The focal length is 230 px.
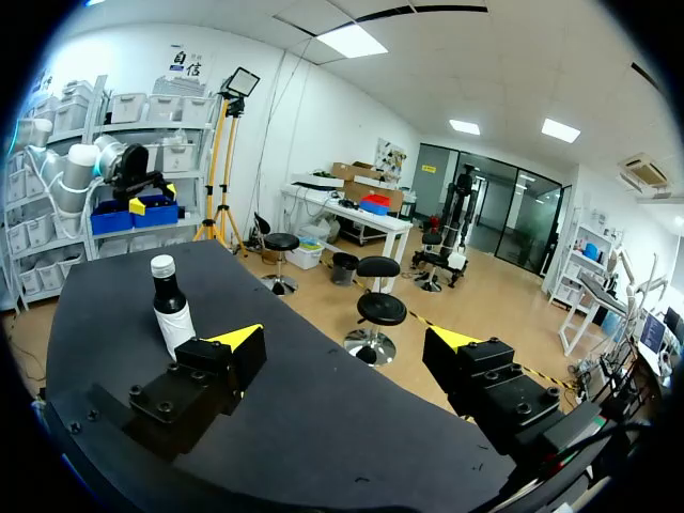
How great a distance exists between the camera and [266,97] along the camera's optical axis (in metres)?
2.069

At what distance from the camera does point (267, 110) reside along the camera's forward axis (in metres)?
2.164

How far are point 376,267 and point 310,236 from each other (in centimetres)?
162.5

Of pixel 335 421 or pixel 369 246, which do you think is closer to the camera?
pixel 335 421

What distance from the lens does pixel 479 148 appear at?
4.190 m

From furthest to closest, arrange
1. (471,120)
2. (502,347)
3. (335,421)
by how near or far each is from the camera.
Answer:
(471,120)
(335,421)
(502,347)

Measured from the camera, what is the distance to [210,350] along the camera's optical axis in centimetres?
7.1

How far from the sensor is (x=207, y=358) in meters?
0.065

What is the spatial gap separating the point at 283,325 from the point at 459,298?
2.557m

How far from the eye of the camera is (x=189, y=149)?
1324mm

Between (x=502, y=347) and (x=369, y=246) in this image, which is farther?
(x=369, y=246)

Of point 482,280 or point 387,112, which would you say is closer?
point 482,280

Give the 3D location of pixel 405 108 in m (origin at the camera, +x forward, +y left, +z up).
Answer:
(3.580, -1.127, 2.755)

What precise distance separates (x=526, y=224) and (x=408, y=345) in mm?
4260

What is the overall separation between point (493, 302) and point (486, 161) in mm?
3449

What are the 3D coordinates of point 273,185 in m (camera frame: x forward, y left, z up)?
(2.683, 0.940, 0.853)

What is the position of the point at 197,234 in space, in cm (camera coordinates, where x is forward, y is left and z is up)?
(167.4, 132.2, 15.6)

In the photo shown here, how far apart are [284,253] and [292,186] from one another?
2.580ft

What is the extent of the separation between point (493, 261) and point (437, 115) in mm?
3257

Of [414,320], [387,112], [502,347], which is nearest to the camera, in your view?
[502,347]

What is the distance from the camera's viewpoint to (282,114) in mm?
2347

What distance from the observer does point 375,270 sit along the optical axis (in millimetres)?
1429

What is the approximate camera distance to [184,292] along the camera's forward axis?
0.474m
